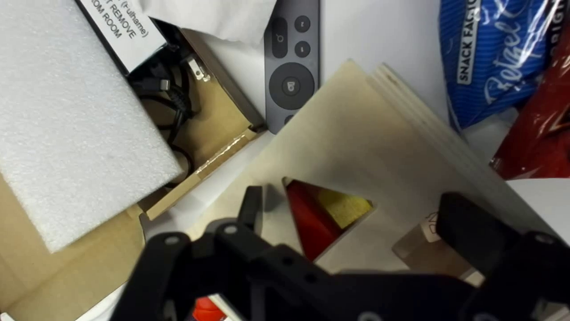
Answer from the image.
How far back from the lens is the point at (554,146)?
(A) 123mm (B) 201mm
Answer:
(B)
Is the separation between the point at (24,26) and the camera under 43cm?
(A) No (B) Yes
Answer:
(B)
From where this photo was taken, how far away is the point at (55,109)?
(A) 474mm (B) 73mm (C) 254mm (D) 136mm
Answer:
(C)
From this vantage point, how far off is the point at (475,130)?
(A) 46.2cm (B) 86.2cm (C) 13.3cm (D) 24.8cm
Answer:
(D)
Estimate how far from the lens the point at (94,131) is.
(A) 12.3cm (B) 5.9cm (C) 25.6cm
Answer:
(C)
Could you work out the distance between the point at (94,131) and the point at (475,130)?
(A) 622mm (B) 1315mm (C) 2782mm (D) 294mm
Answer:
(D)
